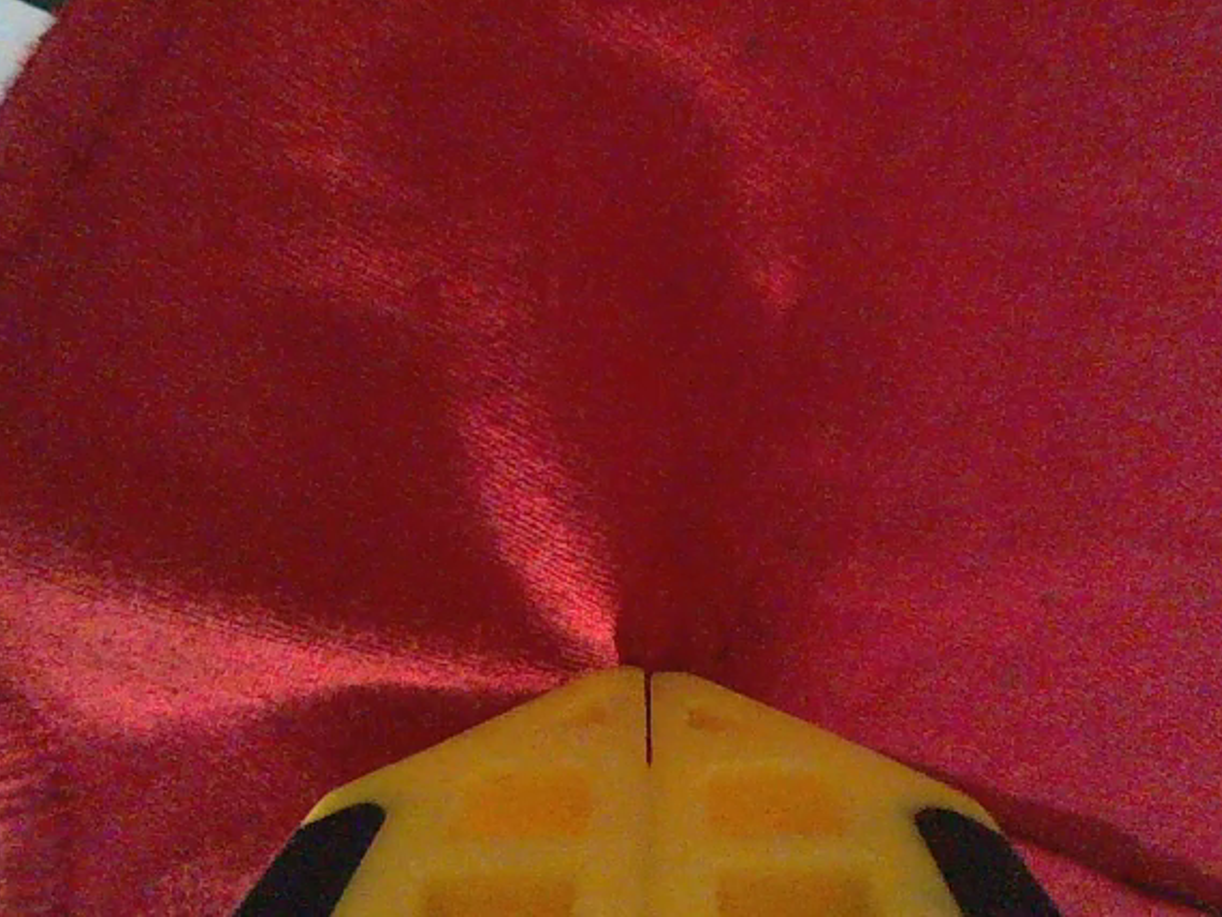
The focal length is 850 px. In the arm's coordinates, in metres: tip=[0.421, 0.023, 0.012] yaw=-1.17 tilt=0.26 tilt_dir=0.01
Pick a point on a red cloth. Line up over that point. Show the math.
Red cloth: at (490, 295)
Where the gripper would land: (643, 709)
Gap right in the picture: about -0.015 m
Gap up in the picture: about 0.047 m
Picture right, in the arm's axes = (cos(yaw), sin(yaw)) = (cos(-1.17), sin(-1.17)) = (0.390, -0.921)
Picture up, in the arm's axes = (-sin(yaw), cos(yaw)) = (0.921, 0.390)
Move = gap right * picture right + gap up * picture up = -0.015 * (0.390, -0.921) + 0.047 * (0.921, 0.390) = (0.037, 0.032) m
Goal = tip + move = (0.421, 0.023) + (0.037, 0.032) = (0.458, 0.055) m
Length of the move = sqrt(0.037^2 + 0.032^2) = 0.049 m
Lined up already (within 0.02 m)? 0.049 >= 0.02, so no
